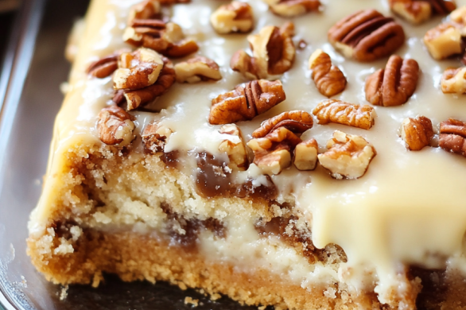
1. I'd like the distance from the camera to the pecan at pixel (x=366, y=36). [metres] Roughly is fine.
Maybe 0.34 metres.
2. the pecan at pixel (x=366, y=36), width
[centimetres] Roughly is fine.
The pecan at pixel (x=366, y=36): about 2 centimetres.
